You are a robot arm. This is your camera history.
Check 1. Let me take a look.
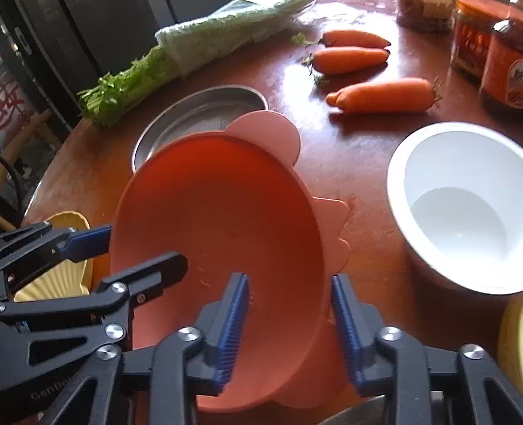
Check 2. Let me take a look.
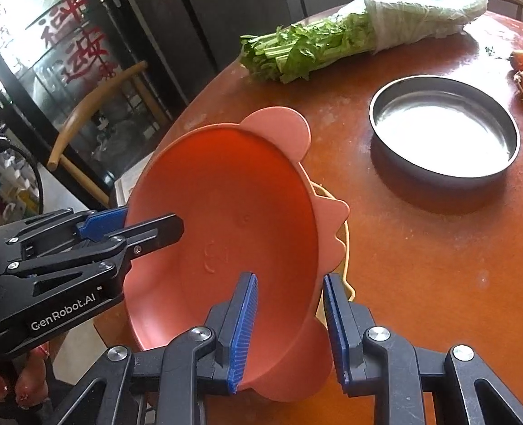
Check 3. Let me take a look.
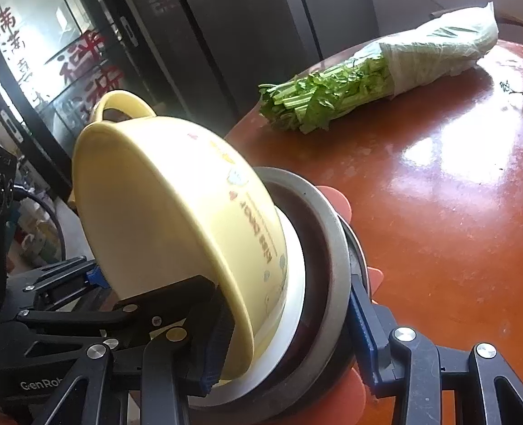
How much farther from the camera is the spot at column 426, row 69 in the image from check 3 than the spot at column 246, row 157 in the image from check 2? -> 11.4 centimetres
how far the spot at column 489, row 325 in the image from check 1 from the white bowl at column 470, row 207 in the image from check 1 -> 8.4 centimetres
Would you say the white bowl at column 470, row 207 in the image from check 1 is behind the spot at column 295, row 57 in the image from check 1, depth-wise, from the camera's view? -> no
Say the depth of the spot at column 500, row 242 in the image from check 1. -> 13.4 centimetres
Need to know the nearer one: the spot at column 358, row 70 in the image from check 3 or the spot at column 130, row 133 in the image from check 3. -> the spot at column 130, row 133 in the image from check 3
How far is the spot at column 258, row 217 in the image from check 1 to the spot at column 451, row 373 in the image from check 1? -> 12.3 centimetres
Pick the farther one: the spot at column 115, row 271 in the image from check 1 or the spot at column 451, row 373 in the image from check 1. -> the spot at column 115, row 271 in the image from check 1
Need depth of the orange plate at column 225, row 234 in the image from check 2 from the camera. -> 17.2 centimetres
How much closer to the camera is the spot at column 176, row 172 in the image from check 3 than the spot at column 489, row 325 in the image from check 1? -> 4.9 centimetres
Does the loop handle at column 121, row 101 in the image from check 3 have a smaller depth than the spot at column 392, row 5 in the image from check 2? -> yes
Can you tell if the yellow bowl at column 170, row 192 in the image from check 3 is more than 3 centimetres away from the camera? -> yes
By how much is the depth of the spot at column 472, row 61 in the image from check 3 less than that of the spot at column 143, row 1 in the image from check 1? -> 33.7 centimetres
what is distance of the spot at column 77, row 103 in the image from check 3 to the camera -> 115.7 centimetres
